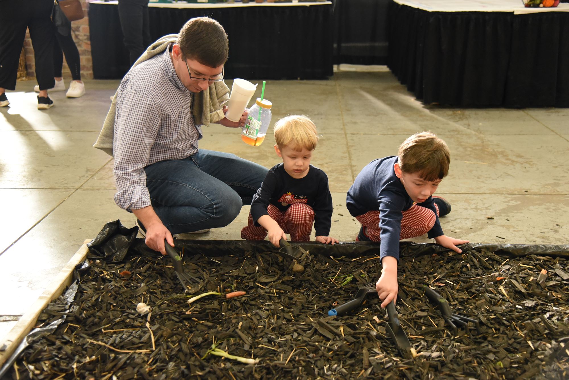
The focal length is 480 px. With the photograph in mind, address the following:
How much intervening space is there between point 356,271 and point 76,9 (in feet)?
14.9

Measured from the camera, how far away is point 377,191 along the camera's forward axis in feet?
7.41

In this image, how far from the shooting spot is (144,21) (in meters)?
5.86

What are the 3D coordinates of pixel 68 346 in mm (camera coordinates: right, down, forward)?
(-759, 549, 1699)

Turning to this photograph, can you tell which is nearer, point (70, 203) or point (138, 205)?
point (138, 205)

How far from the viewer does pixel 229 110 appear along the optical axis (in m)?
2.59

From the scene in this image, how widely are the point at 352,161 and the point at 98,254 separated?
2243 mm

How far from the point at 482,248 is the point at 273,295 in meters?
1.05

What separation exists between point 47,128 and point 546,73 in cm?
526

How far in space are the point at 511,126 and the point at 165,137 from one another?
378cm

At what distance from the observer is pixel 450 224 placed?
285 centimetres

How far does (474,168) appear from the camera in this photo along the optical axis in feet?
12.2

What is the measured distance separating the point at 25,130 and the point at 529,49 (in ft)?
17.1

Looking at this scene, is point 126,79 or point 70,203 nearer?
point 126,79

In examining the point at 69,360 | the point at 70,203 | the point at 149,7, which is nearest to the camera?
the point at 69,360

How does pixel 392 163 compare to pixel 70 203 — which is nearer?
pixel 392 163

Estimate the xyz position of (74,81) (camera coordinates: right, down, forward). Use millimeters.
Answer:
(-2571, -1321, 5922)

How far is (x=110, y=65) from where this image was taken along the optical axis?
696cm

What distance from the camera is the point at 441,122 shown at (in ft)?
16.4

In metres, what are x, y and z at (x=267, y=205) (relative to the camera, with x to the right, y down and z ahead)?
(-0.08, 0.07, 2.38)

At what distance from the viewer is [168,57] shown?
223 cm

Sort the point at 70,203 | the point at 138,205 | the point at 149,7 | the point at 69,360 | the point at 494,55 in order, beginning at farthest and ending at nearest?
1. the point at 149,7
2. the point at 494,55
3. the point at 70,203
4. the point at 138,205
5. the point at 69,360

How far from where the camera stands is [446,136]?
179 inches
